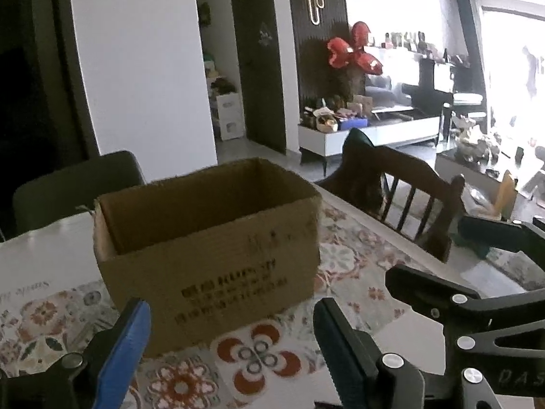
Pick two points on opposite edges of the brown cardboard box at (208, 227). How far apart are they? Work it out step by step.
Physical size ≈ 20.4 cm
Edge pixels: (194, 172), (234, 329)
Apparent size = √((234 - 194)² + (329 - 172)²) = 162 px
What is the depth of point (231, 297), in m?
0.311
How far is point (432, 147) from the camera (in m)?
2.875
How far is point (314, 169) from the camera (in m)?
2.535
